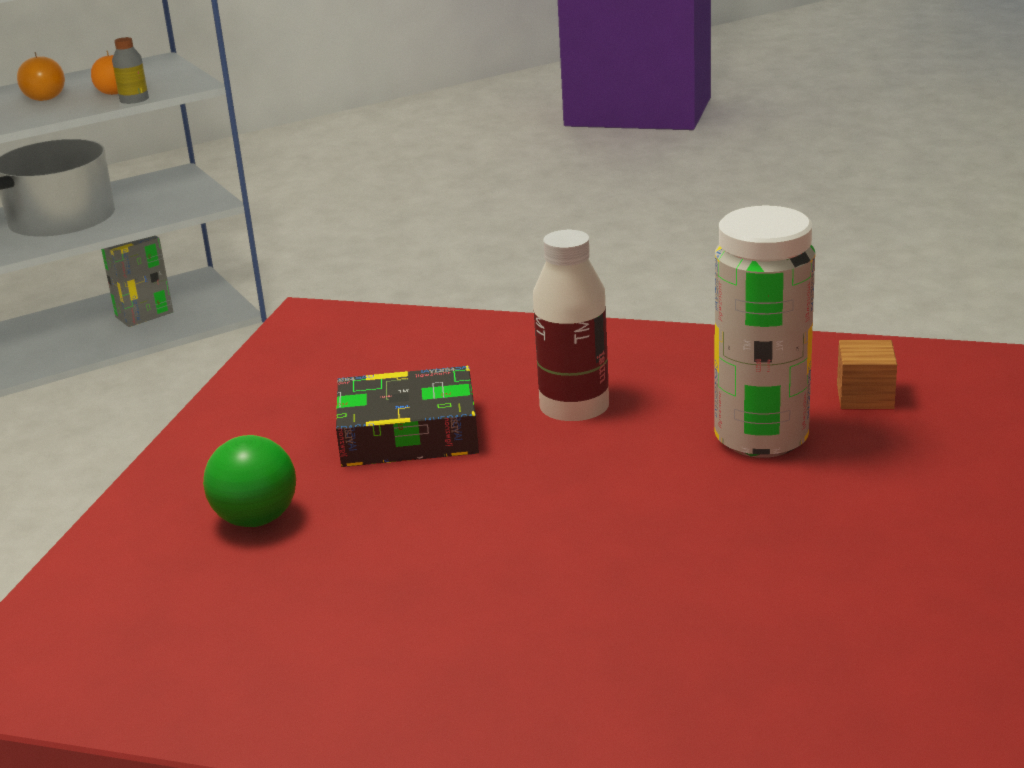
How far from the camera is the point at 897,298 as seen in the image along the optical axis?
2.782 metres

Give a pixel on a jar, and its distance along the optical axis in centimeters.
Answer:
[763,330], 91.4 centimeters

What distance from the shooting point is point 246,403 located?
1073 millimetres

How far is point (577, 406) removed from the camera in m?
1.015

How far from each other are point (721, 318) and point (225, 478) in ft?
1.051

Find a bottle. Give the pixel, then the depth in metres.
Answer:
[570, 330], 0.988 metres

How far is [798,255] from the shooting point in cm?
90.2

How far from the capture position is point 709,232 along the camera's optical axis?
3.116 metres

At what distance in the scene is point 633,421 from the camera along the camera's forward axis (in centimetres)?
101.5

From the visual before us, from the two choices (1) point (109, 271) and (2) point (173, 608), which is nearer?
(2) point (173, 608)

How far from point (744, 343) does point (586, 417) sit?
0.471ft

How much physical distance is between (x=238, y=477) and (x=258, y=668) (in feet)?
0.443

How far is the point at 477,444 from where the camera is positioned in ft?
3.236

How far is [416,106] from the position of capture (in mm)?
4003

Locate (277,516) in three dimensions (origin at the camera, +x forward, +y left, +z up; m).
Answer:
(0.918, 0.144, -0.082)

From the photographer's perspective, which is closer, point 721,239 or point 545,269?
point 721,239

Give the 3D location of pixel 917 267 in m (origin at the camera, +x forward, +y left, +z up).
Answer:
(2.898, -0.788, 0.227)

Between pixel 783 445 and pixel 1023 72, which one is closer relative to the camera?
pixel 783 445

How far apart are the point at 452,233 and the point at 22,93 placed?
933 millimetres
